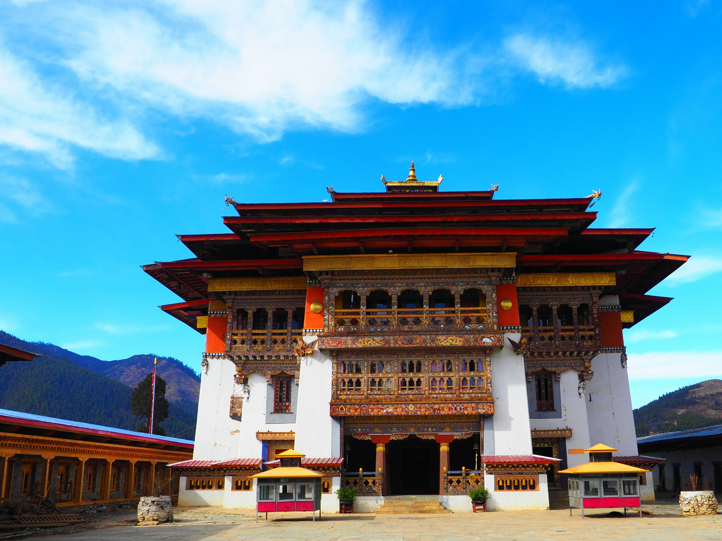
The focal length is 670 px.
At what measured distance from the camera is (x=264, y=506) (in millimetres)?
21730

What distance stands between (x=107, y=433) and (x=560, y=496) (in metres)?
20.5

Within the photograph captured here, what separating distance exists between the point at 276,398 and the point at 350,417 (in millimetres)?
5398

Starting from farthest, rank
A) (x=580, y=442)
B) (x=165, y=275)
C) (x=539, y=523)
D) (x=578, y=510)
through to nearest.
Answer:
(x=165, y=275), (x=580, y=442), (x=578, y=510), (x=539, y=523)

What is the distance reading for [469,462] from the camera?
30.7 m

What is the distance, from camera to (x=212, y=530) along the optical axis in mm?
18802

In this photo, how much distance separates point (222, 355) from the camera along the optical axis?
32125 millimetres

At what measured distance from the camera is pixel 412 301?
1224 inches

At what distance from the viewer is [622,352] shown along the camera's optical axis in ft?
99.8

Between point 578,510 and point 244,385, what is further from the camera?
point 244,385

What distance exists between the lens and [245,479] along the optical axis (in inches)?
1107

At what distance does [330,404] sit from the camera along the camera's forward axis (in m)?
26.5

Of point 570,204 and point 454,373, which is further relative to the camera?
point 570,204

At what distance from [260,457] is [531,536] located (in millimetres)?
16370

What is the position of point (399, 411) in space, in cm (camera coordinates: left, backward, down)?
(-154, -2618, 561)

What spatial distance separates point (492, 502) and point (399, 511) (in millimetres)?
3585

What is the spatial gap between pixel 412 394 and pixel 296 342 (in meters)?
6.67

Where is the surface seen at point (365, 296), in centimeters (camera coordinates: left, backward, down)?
(-23, -2795, 111)

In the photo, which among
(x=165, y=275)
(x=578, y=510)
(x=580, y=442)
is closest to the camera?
(x=578, y=510)

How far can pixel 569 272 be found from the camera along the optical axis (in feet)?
99.2

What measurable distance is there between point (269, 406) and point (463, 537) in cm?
1610

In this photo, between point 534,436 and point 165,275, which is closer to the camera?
point 534,436

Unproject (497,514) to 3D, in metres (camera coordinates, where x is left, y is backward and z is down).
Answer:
(-4.88, -23.26, 8.70)
